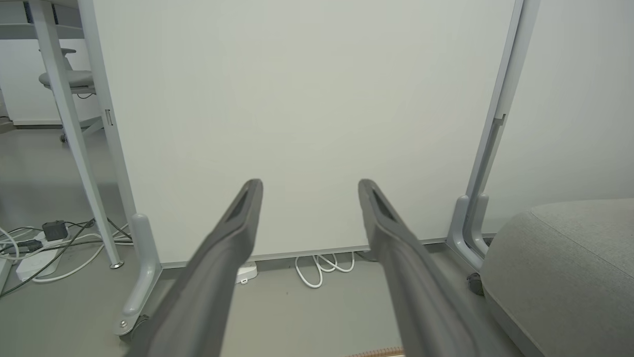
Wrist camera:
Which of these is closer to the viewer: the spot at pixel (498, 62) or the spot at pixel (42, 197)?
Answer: the spot at pixel (498, 62)
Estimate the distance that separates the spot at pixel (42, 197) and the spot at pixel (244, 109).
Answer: 133.3 centimeters
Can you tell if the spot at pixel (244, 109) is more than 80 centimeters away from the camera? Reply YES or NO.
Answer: NO
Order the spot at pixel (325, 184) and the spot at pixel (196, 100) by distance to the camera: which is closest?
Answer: the spot at pixel (196, 100)
